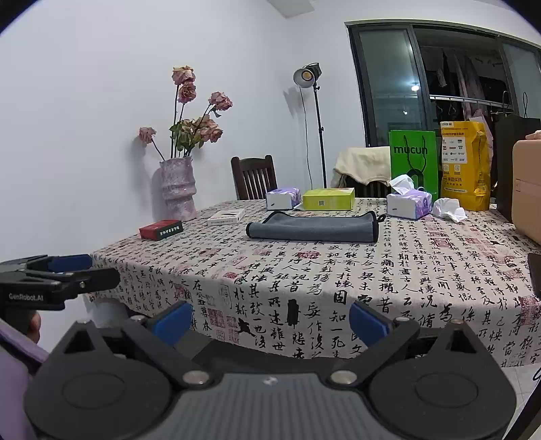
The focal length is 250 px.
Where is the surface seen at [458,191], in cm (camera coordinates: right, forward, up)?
(64.7, 67.9, 18.0)

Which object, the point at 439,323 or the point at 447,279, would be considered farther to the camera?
the point at 447,279

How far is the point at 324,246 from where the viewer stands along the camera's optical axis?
0.49m

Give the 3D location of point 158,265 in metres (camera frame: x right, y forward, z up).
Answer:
(-0.235, 0.485, -0.046)

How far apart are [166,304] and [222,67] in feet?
4.31

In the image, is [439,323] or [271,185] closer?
[439,323]

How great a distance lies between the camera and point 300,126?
2.04 meters

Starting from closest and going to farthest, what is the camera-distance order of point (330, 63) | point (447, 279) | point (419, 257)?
point (447, 279), point (419, 257), point (330, 63)

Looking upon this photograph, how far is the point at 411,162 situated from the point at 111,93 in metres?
1.09

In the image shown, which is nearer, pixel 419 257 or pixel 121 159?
pixel 419 257

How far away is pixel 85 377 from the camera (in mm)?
44

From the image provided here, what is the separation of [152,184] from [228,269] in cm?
65.1

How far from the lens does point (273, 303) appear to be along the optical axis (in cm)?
35.8

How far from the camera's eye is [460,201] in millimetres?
679

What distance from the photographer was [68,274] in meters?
0.15

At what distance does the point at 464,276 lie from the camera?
293mm

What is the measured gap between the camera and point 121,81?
659mm

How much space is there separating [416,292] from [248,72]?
1.67 meters

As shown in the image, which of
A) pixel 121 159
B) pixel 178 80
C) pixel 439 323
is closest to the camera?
pixel 439 323

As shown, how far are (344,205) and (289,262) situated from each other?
43.4 cm

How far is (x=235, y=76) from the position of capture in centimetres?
127.3

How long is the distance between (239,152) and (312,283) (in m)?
1.22

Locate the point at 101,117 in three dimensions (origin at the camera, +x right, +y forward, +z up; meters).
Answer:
(-0.578, 0.629, 0.428)
